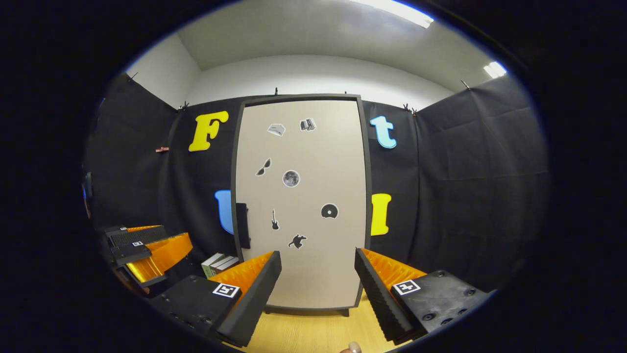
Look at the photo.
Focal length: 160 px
Q: How far from the camera would you say pixel [264, 174] is?
A: 0.420 m, roughly.
Q: What's the depth to pixel [315, 87]?
A: It's 1.145 m away.
Q: Distance of pixel [383, 147] from the lens?
A: It's roughly 1.111 m from the lens.
Q: Pixel [243, 72] from pixel [383, 147], distance?
A: Roughly 1.555 m.
Q: Checking: how far is pixel [264, 174] from pixel [416, 88]?
A: Looks like 1.928 m.
Q: Estimate the real-world distance between pixel [315, 87] and pixel [244, 249].
A: Somewhere around 1.395 m.
Q: What's the z-distance of pixel [416, 88] from the camera?
A: The camera is 1.219 m from pixel [416, 88].
